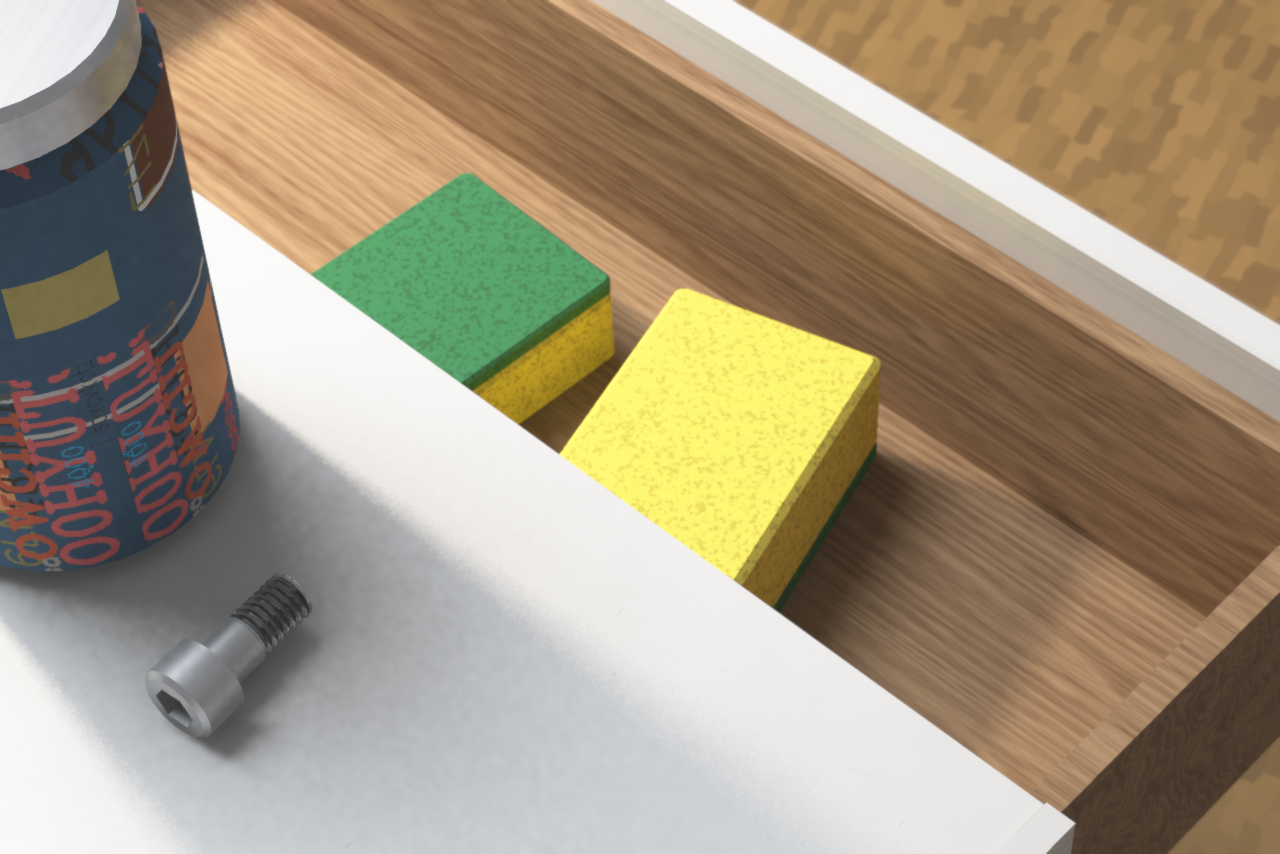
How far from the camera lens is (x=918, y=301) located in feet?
2.46

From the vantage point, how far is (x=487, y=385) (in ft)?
2.52

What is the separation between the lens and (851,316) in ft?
2.55

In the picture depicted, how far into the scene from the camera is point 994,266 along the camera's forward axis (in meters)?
0.72

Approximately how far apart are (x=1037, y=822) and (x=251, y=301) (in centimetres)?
23.1

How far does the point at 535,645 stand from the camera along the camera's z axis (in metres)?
0.61

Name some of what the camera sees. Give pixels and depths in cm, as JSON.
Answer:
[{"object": "bolt", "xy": [225, 658], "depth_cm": 59.7}]

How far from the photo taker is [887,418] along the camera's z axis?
0.79m

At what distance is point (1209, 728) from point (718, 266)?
21.6 centimetres

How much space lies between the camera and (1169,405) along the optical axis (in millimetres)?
698

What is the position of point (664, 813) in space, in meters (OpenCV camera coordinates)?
(0.005, 0.080, 0.586)

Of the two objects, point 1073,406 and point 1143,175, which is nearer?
point 1073,406

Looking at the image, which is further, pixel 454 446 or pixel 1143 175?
pixel 1143 175

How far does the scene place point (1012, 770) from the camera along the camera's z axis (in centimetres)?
71.1

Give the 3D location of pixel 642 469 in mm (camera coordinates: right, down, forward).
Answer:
(1, 11, 727)

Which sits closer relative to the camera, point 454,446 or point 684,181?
point 454,446

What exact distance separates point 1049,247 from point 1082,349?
0.03 metres

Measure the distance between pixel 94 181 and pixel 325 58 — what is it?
34.9cm
